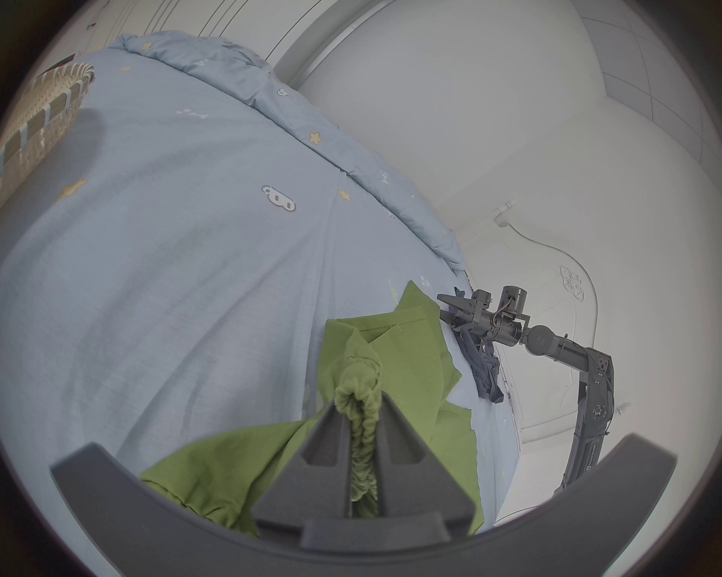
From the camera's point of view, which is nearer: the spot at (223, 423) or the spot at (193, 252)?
The spot at (223, 423).

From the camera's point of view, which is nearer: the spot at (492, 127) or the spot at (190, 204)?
The spot at (190, 204).

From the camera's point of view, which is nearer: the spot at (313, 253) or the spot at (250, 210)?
The spot at (250, 210).

